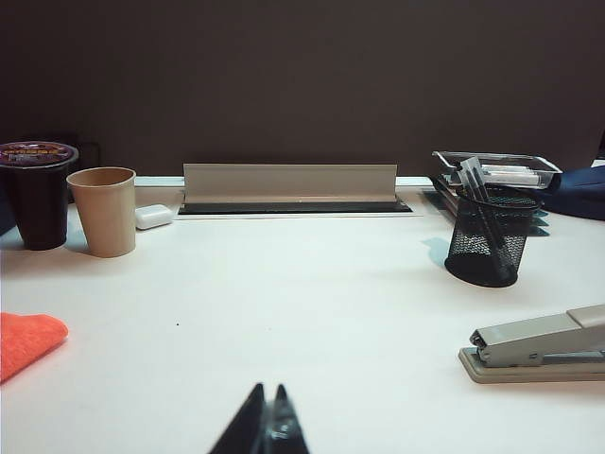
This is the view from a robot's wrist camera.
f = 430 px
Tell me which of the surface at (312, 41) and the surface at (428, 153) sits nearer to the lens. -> The surface at (312, 41).
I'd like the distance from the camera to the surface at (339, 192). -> 761 millimetres.
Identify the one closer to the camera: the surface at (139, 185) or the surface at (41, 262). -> The surface at (41, 262).
